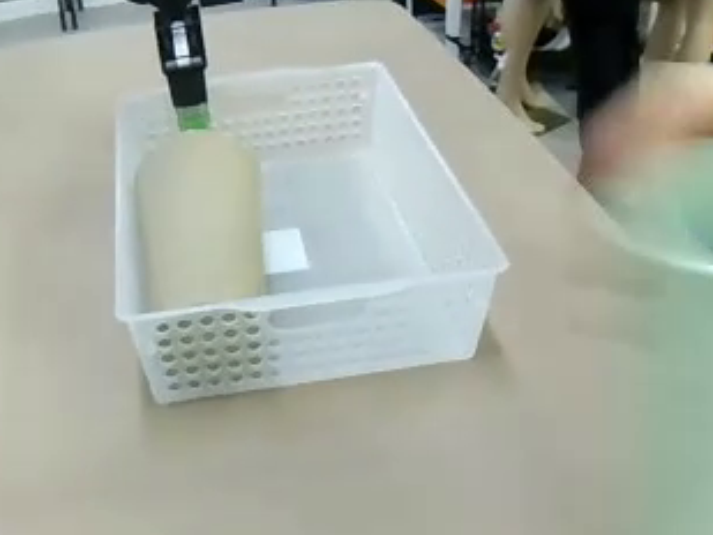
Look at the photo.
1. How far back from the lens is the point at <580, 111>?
approximately 2224 millimetres
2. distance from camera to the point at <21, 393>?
approximately 475 millimetres
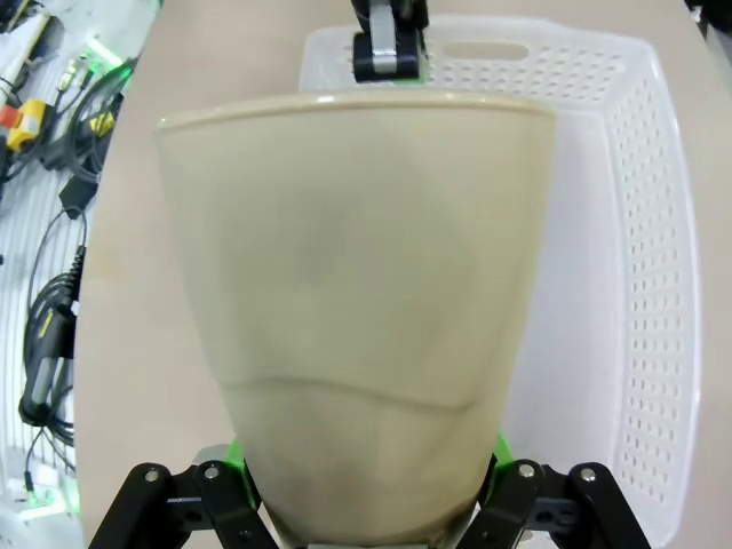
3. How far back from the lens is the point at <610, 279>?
approximately 240 millimetres
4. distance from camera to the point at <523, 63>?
approximately 216 millimetres
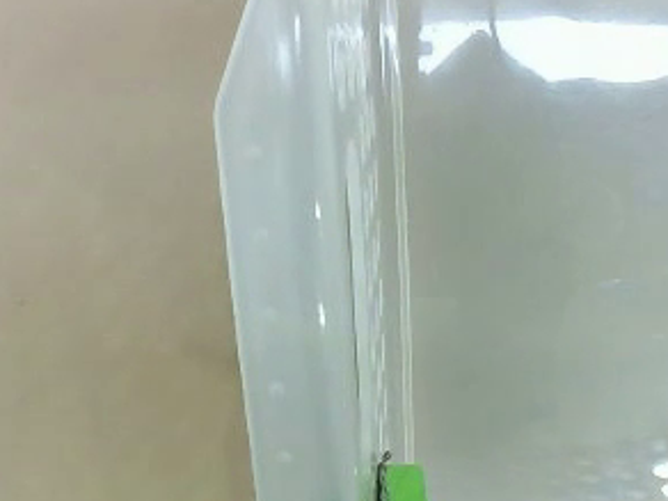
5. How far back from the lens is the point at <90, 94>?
approximately 180 millimetres
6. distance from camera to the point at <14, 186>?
approximately 189 millimetres
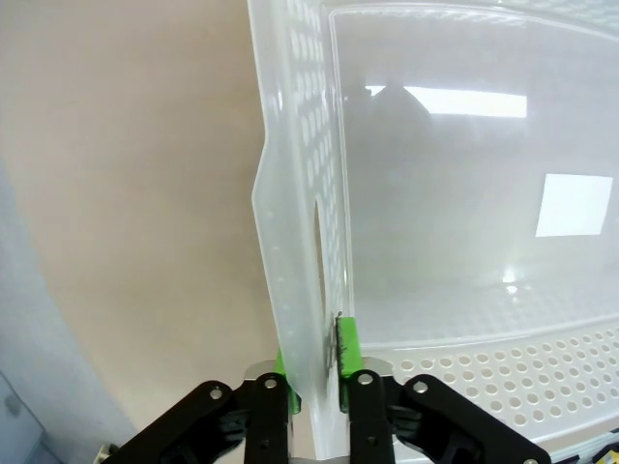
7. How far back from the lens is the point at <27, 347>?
approximately 272 millimetres
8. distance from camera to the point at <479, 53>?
approximately 125 millimetres
